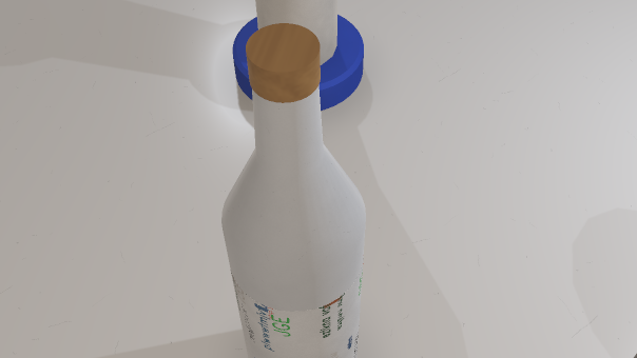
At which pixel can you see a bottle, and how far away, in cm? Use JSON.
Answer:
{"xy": [294, 234], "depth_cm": 34.5}

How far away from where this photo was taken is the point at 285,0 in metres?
0.610

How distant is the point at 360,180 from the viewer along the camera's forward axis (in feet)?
2.073

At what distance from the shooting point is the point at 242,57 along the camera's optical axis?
68.2 cm

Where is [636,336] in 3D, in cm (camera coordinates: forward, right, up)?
(53.4, 23.9, -11.9)

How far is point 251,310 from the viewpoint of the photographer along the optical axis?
0.402 m

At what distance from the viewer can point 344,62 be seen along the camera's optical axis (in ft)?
2.220

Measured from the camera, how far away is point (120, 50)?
743 millimetres

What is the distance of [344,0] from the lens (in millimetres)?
792

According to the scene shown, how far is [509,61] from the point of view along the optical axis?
72.7 cm

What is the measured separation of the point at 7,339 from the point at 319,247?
0.310m

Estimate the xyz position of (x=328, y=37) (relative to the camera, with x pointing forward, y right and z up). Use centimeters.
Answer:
(65.9, 0.9, 13.0)

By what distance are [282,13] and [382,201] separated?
0.185 meters
